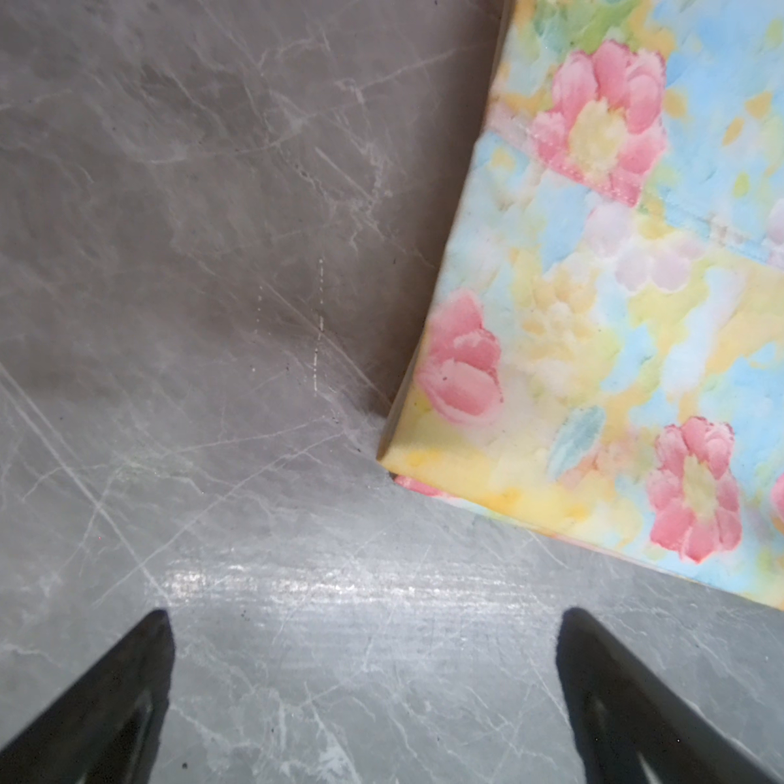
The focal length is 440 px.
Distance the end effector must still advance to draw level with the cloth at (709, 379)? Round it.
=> Approximately 0.08m.
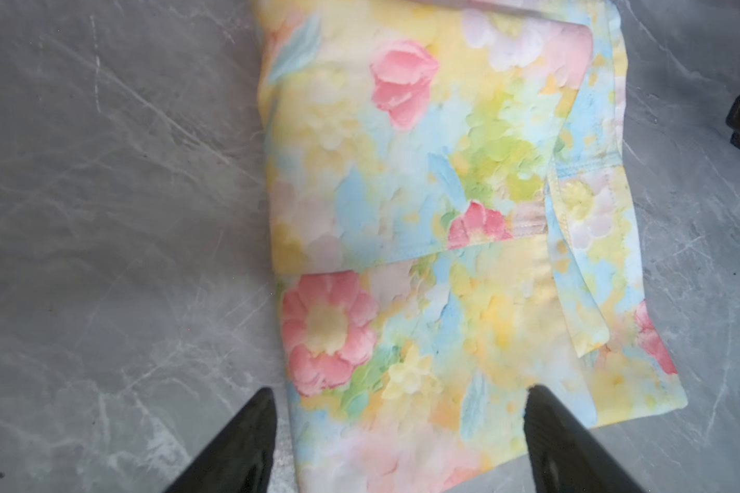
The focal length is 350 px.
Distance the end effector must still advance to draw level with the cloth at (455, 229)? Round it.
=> Approximately 0.09m.
